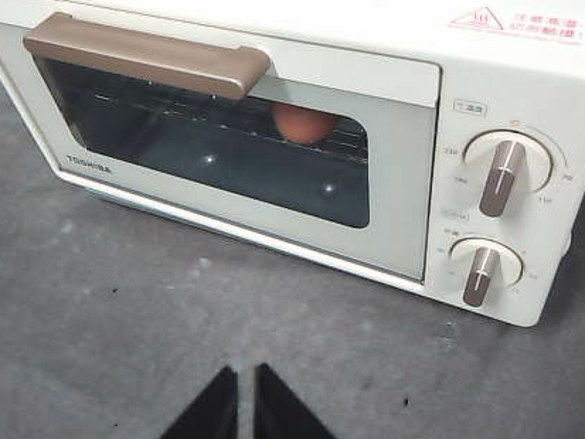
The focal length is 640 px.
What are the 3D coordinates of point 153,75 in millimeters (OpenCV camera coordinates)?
(-67, -69, 304)

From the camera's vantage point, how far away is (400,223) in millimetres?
358

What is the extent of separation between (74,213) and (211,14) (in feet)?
0.874

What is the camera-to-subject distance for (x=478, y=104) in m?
0.273

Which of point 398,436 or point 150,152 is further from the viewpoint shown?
point 150,152

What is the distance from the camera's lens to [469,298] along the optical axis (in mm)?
343

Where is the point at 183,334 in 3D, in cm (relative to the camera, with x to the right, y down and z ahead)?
(-7.4, 7.8, 42.5)

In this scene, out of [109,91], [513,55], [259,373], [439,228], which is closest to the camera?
[259,373]

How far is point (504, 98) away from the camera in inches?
10.46

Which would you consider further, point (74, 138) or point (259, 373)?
point (74, 138)

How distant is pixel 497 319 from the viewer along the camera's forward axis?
379 millimetres

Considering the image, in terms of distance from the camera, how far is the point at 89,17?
334mm

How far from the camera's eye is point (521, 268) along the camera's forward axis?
33.7 cm

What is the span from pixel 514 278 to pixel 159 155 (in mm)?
294

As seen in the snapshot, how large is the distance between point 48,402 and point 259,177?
218mm

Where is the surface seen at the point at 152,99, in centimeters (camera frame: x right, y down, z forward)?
(-12.1, -10.3, 54.4)

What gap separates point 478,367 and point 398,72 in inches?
7.87

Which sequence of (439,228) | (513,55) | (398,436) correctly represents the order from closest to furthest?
(513,55) < (439,228) < (398,436)

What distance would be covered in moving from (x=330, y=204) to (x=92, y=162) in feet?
0.587

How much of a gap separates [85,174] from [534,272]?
0.323m

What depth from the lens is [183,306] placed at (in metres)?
0.439

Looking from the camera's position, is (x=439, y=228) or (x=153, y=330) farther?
(x=153, y=330)

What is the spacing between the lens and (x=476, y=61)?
26.0 centimetres
